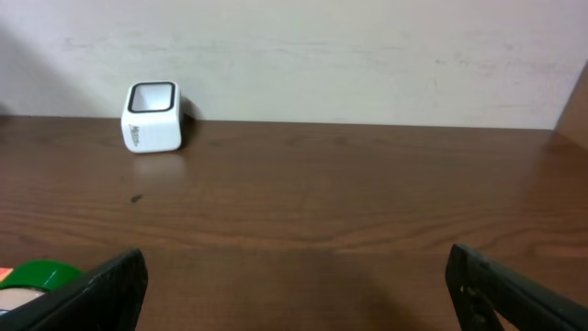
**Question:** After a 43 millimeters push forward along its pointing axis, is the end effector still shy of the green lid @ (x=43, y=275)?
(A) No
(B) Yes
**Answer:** (B)

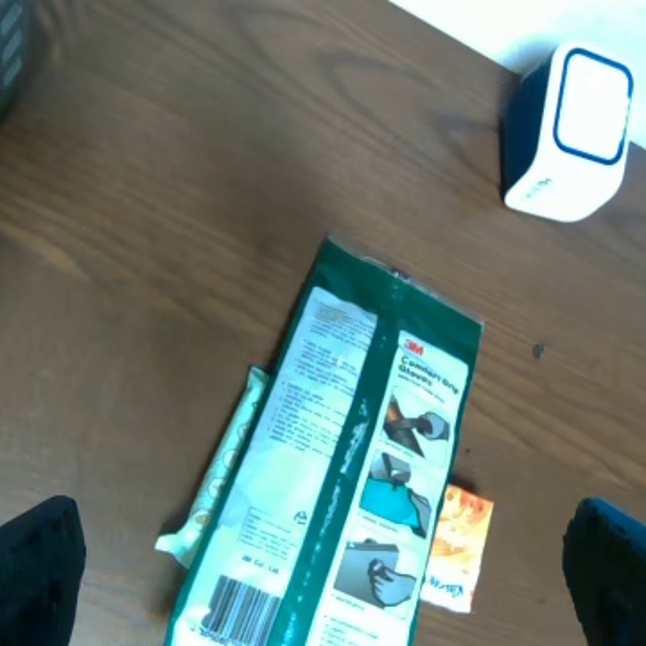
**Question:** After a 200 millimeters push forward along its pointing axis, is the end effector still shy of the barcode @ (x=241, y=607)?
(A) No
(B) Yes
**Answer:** (A)

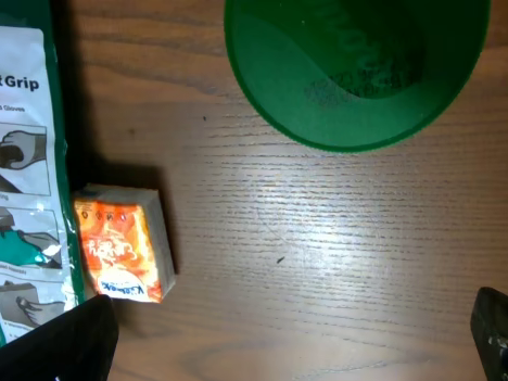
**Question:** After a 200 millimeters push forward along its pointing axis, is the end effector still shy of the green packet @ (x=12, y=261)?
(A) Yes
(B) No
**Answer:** (B)

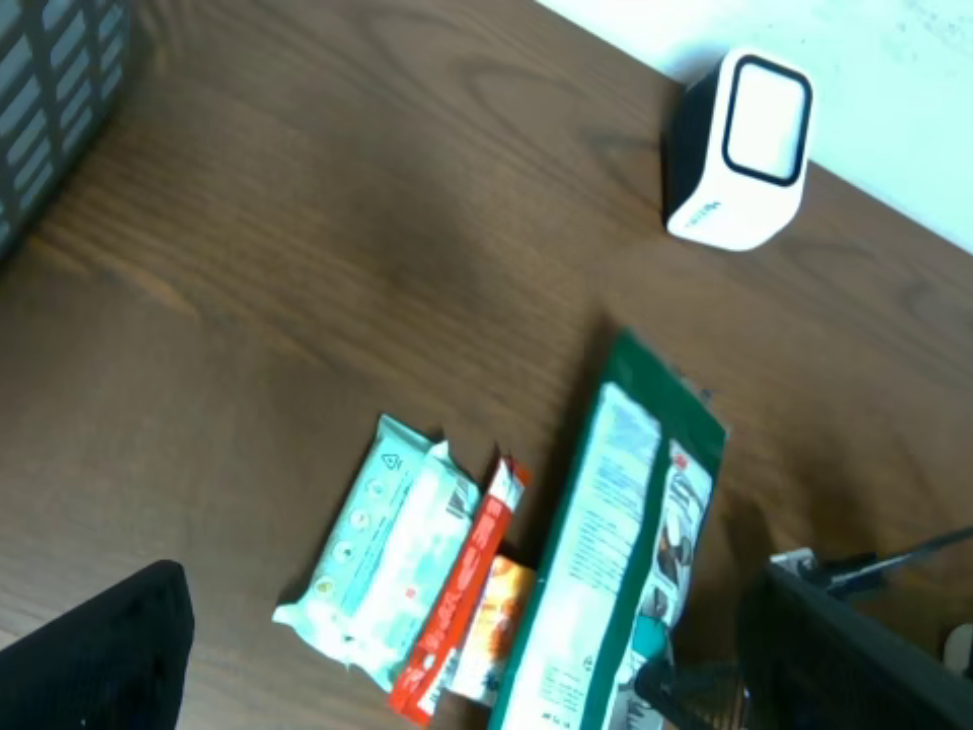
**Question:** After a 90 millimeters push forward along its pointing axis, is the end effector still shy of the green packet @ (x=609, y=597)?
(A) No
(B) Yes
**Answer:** (B)

